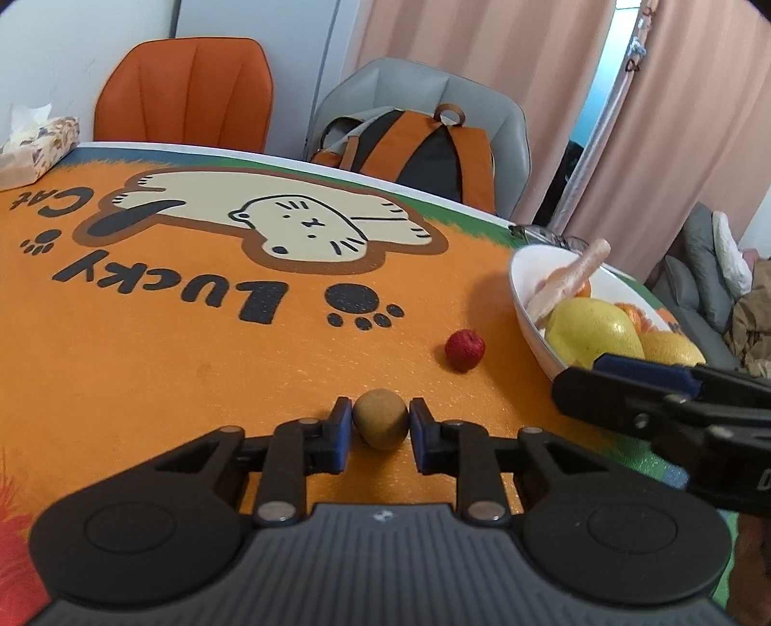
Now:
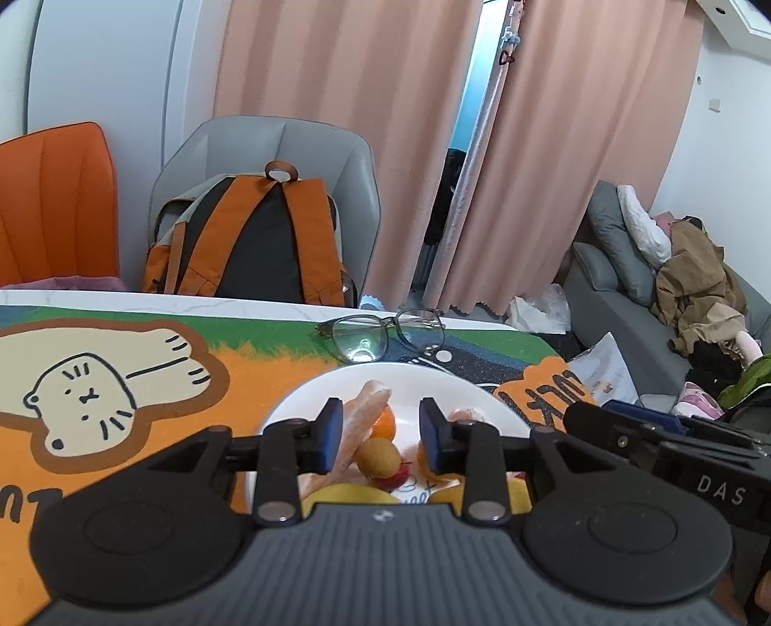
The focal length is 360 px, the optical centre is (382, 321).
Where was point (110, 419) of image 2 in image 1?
[340, 242]
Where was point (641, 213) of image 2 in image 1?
[730, 242]
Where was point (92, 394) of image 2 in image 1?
[316, 222]
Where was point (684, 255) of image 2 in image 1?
[762, 292]
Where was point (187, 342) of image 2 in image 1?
[402, 209]
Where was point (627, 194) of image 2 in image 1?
[721, 220]
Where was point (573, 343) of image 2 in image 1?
hidden
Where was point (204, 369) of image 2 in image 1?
[423, 229]
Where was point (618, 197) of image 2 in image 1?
[712, 222]
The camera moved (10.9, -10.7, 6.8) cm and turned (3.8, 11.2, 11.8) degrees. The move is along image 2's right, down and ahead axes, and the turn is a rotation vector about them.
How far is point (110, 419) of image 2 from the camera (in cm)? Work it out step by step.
Same point in image 1: (340, 242)
Lens distortion: too large to triangulate
Depth by eye ≈ 20.9 cm
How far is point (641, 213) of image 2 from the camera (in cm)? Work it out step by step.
Same point in image 1: (730, 242)
Lens distortion: too large to triangulate
Depth by eye ≈ 152.4 cm
